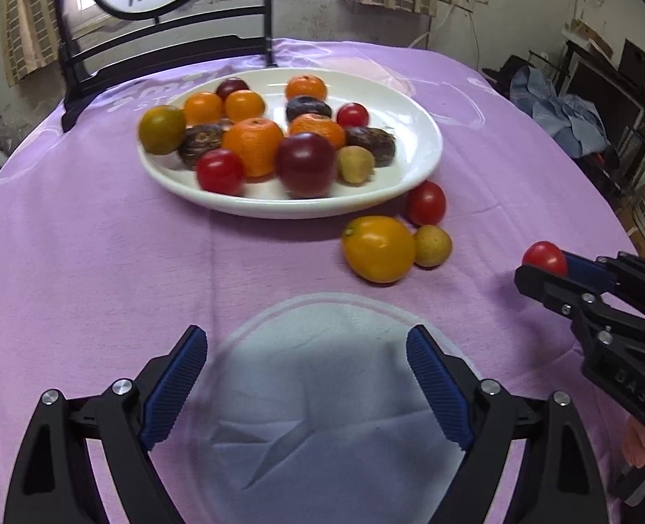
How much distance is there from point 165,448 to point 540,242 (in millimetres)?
225

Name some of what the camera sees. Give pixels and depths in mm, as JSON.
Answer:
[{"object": "purple tablecloth", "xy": [81, 251], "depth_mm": 152}]

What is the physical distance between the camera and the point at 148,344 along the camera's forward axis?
0.414ft

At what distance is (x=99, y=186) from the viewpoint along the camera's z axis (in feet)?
0.624

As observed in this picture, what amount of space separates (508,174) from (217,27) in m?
1.027

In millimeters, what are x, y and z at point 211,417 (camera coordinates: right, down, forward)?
(-51, 74, 111)

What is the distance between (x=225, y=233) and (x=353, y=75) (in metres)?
0.248

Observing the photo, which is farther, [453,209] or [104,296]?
[453,209]

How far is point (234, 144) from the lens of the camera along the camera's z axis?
16.7 centimetres

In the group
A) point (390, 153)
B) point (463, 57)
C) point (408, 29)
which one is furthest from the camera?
point (463, 57)

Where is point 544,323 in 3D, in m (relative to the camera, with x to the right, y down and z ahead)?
(0.158, 0.044, 0.151)

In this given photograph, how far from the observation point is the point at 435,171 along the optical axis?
0.756 feet

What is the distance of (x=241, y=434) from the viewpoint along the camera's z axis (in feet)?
0.357

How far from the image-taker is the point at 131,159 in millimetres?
211

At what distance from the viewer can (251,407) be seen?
0.117 metres

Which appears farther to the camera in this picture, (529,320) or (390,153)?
(390,153)

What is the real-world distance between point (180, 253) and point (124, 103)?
0.317m

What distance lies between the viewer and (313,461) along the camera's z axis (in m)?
0.105
